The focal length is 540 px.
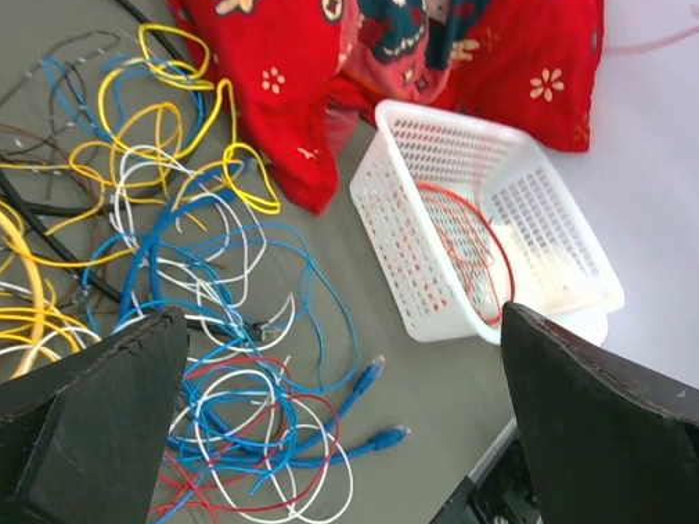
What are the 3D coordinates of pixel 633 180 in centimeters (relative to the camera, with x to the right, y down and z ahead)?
(38.4, -11.1, 73.3)

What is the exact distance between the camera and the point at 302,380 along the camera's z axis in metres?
0.442

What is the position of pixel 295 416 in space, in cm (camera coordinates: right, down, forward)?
(-4.1, 11.8, 41.3)

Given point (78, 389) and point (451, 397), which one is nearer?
point (78, 389)

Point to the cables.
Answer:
(206, 331)

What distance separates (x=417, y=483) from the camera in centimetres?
47.3

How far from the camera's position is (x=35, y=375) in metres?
0.095

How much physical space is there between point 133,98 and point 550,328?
43.7 centimetres

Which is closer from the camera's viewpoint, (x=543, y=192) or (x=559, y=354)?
(x=559, y=354)

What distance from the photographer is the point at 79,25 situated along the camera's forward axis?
457 mm

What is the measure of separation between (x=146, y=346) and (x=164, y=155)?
0.359 meters

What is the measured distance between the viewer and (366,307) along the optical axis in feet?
1.758

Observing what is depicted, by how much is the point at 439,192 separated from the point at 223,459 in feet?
1.542

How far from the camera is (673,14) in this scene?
26.37 inches

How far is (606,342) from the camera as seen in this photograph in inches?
31.49

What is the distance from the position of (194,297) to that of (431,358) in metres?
0.268

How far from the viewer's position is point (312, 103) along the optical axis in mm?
578

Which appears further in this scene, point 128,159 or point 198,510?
point 128,159
